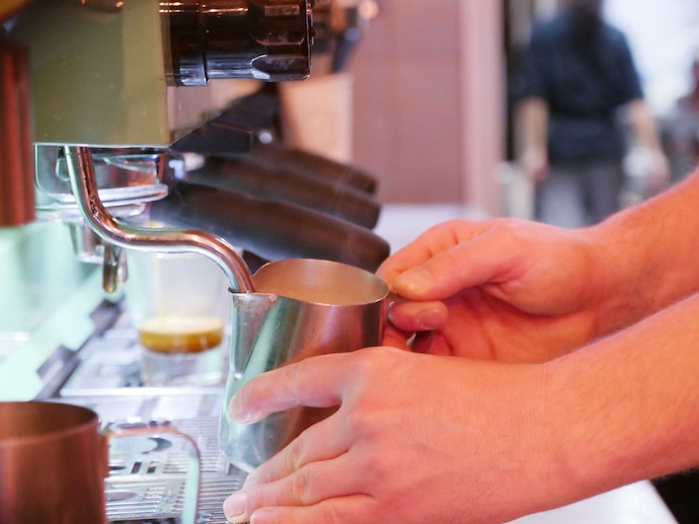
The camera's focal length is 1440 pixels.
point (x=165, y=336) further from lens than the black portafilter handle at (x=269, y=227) yes
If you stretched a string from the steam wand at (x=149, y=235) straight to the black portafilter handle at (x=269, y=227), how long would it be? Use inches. 4.7
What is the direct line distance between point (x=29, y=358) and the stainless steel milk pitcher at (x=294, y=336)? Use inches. 12.7
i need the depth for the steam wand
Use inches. 26.9
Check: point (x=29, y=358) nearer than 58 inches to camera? yes
